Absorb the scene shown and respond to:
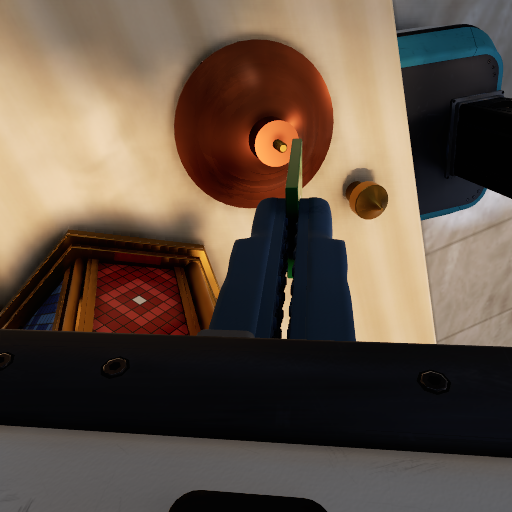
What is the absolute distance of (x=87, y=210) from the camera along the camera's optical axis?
0.315 m

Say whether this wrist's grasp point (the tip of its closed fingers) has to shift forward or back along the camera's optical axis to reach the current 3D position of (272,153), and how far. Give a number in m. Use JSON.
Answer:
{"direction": "forward", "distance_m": 0.113}

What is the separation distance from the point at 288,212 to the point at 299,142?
1.80 inches

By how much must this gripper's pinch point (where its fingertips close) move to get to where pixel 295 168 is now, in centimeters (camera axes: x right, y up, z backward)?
(0.0, 1.8, 0.6)

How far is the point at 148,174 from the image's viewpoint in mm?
315

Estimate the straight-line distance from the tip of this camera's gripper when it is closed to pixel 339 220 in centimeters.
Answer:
21.7

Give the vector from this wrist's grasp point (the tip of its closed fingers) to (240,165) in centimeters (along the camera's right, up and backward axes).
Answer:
(-2.4, 4.7, -13.2)

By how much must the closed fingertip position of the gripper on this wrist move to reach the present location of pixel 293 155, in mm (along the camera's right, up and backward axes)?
(0, 25, -5)

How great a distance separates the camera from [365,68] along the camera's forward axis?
1.063 feet

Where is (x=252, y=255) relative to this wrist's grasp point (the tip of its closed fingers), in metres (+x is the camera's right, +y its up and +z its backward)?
(-0.015, -0.012, 0.038)

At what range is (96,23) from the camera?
26.9 centimetres

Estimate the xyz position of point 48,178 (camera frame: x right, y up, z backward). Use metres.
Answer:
(-0.137, 0.051, -0.299)

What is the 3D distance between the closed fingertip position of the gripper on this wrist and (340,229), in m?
0.221

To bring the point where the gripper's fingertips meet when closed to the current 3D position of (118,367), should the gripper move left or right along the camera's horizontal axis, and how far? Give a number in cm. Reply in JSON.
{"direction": "left", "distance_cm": 3.6}

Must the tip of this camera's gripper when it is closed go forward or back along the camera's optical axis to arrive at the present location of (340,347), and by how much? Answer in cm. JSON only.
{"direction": "back", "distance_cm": 8.7}

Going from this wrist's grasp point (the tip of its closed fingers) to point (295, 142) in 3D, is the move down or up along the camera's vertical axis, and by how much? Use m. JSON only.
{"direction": "up", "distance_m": 0.033}

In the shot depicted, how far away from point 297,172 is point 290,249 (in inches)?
1.03

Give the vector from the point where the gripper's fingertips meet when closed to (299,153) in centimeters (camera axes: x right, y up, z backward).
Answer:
(0.3, 2.6, -0.6)

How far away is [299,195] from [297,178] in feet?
0.035

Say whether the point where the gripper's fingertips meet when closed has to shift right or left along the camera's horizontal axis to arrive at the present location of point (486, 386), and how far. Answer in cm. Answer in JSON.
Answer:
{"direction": "right", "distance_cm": 2.0}
